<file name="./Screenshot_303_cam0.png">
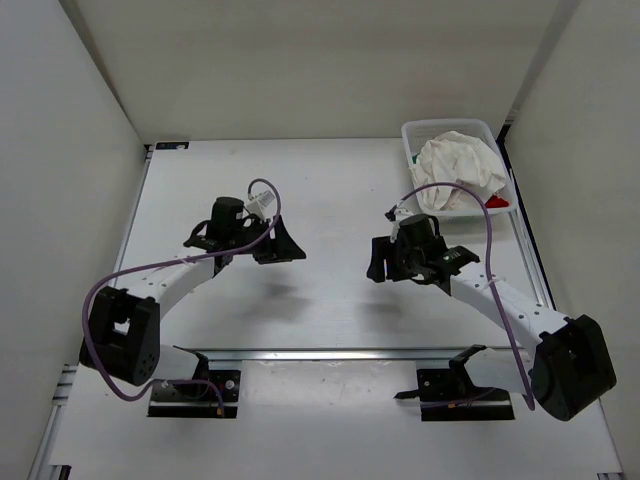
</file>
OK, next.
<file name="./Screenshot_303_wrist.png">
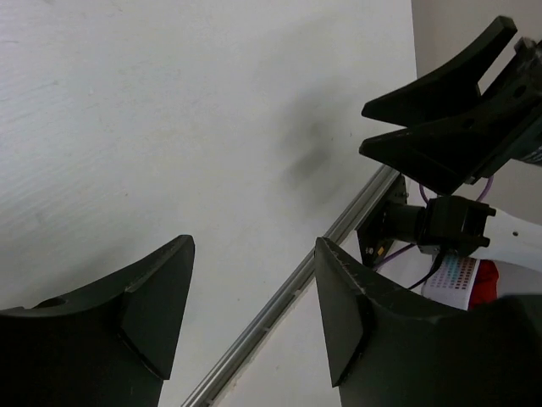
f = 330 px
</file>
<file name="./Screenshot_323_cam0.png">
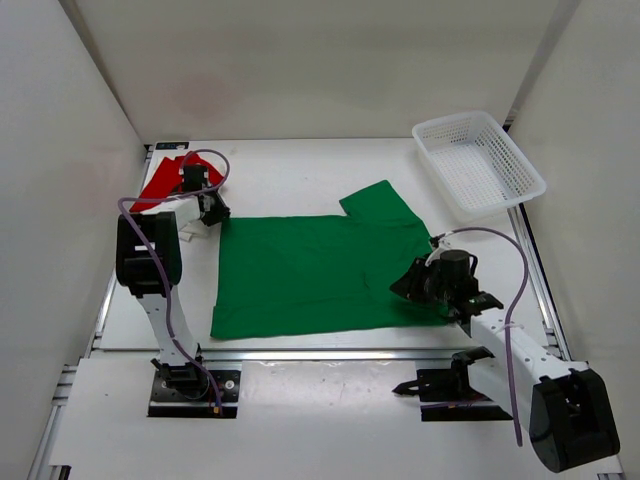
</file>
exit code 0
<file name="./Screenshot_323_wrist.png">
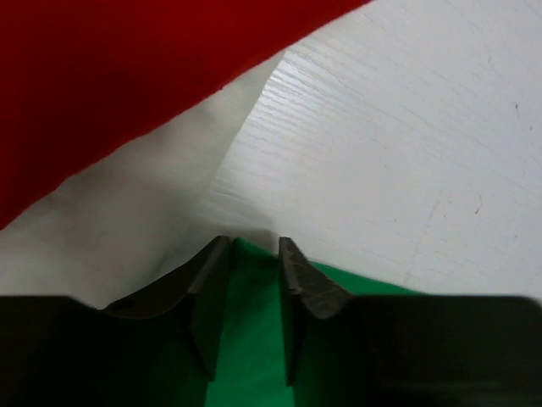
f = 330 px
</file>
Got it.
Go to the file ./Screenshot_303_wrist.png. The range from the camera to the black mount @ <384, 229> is 546mm.
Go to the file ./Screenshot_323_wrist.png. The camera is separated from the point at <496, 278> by 218mm.
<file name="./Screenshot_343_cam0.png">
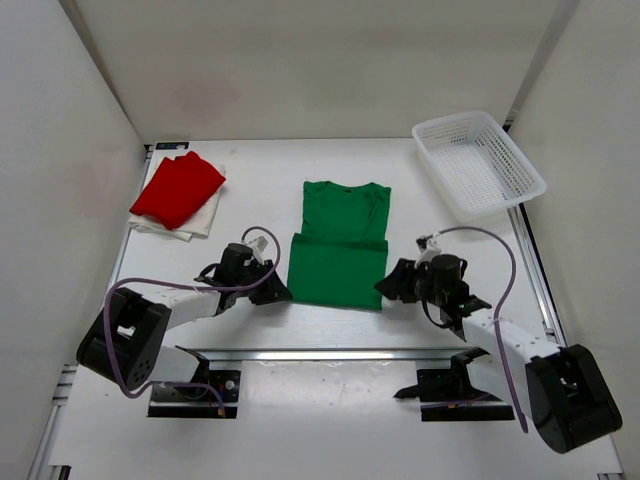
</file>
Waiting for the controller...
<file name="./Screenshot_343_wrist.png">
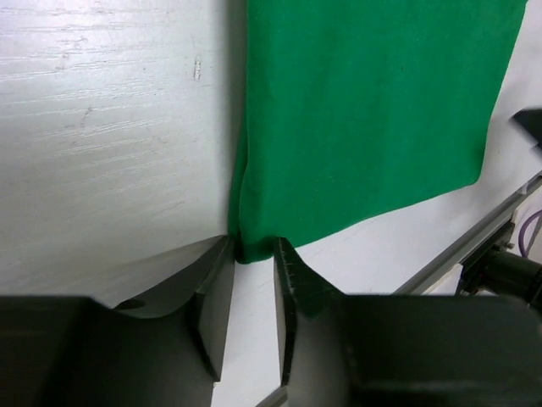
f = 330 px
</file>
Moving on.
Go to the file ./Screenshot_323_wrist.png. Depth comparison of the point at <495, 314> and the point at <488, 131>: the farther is the point at <488, 131>.
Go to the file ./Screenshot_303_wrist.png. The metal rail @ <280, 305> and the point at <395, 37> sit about 457mm from each other.
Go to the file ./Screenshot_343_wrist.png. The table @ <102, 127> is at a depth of 100mm.
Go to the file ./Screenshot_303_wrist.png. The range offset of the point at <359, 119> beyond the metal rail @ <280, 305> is 90mm.
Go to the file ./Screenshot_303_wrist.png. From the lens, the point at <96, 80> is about 203mm away.
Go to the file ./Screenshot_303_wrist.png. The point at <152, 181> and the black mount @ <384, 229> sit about 417mm from each other.
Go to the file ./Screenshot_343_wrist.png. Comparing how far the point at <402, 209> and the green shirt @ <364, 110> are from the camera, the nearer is the green shirt @ <364, 110>.
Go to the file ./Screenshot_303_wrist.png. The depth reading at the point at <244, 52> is 292mm.
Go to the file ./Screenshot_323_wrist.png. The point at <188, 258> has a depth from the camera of 150mm.
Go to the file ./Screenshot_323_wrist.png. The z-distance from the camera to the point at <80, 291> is 133mm.
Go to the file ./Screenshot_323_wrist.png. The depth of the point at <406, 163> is 169mm.
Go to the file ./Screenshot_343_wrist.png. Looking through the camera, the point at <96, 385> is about 41mm away.
